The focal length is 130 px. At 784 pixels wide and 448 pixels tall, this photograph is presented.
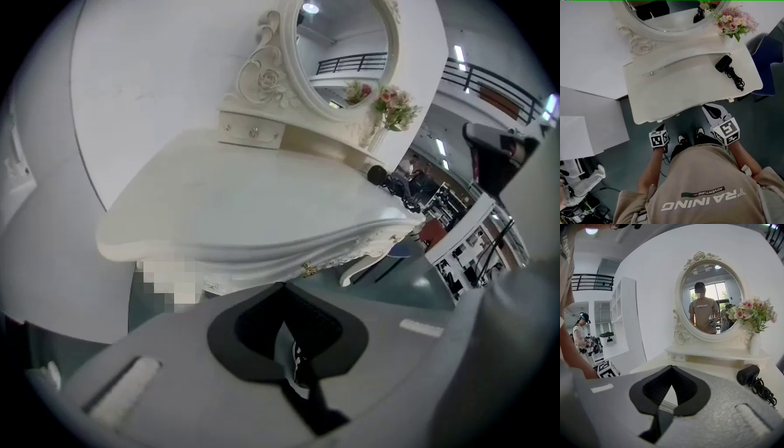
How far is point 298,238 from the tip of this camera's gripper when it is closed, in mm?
51

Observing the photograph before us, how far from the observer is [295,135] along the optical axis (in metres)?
0.40

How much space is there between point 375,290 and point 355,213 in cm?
119.1

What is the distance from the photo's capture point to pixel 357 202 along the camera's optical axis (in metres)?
0.27

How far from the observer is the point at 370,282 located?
100.3 cm

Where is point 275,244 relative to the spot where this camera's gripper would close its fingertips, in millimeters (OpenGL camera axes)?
(-14, 29, -23)

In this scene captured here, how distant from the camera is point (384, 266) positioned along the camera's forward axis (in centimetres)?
118.2

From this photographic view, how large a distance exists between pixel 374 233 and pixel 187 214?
0.40 meters

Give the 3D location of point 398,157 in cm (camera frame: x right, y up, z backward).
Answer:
(86.9, 48.1, -73.4)

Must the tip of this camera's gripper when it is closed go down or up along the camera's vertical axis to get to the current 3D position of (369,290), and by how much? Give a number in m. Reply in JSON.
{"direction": "down", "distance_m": 0.545}

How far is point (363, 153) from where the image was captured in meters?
0.43

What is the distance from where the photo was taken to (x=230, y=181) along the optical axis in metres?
0.19

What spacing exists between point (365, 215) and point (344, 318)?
0.23 meters

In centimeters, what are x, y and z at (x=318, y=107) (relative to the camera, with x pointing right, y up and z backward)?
(12.8, 40.1, -36.9)

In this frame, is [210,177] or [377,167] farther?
[377,167]

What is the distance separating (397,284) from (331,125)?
1.58m

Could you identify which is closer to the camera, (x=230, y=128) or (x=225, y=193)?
(x=225, y=193)

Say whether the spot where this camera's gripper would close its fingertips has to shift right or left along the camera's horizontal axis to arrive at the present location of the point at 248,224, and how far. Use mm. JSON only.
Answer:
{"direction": "left", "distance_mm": 43}

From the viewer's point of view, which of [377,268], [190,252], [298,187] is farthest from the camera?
[377,268]

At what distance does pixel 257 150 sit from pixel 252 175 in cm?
14.8

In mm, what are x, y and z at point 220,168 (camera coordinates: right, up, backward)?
(-104, 92, -207)

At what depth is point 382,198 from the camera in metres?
0.35

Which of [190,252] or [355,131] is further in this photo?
[355,131]

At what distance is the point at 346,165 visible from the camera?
499 mm

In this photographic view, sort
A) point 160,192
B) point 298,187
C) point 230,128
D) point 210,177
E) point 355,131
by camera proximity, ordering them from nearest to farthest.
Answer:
point 160,192
point 210,177
point 298,187
point 230,128
point 355,131

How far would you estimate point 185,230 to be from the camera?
113 millimetres

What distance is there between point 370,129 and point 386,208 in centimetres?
43.0
